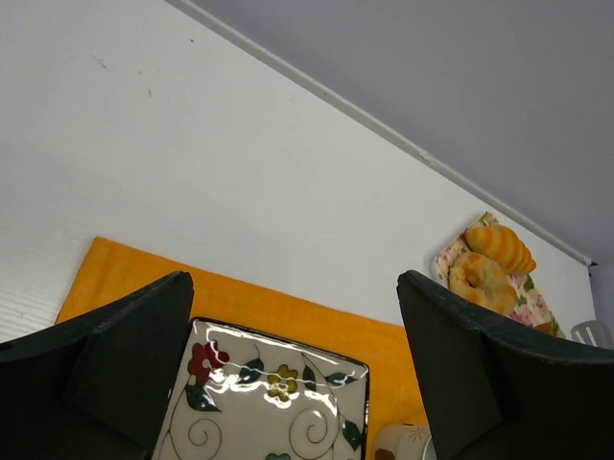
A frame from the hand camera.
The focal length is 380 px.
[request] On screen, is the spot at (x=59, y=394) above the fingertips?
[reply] nope
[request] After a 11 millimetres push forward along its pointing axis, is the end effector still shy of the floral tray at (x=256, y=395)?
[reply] yep
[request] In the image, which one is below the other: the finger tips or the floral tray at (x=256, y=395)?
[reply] the floral tray at (x=256, y=395)
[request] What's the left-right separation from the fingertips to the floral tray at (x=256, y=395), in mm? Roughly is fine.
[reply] 45 millimetres to the left
